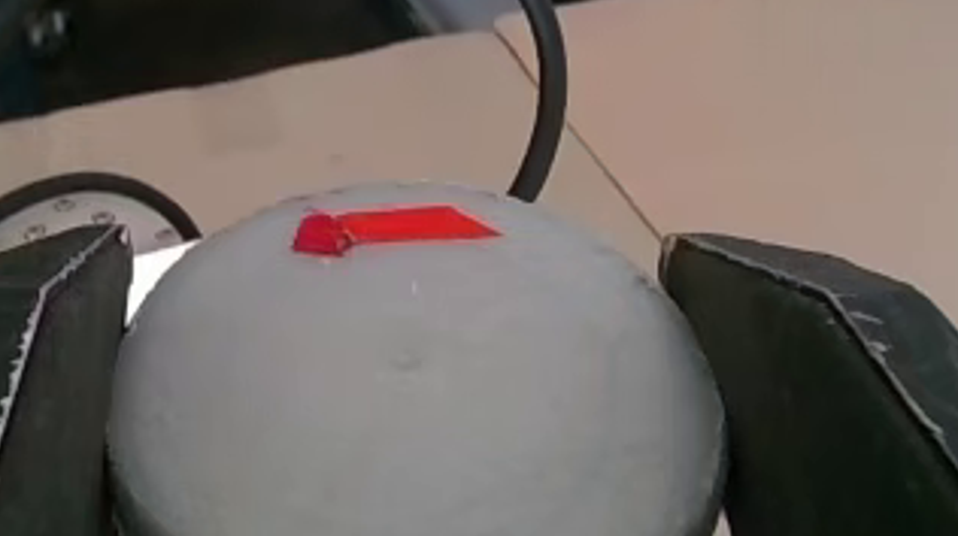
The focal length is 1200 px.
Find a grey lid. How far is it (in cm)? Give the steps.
Position in the image: (416, 470)
Edge pixels: (110, 455), (723, 455)
Apparent size = 723 − 110 = 613 px
True size ≈ 4.3 cm
Distance = focal length × true size / apparent size = 1200 × 4.3 / 613 = 8.4 cm
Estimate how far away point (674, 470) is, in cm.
8.1
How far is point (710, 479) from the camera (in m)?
0.08
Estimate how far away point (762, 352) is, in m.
0.08
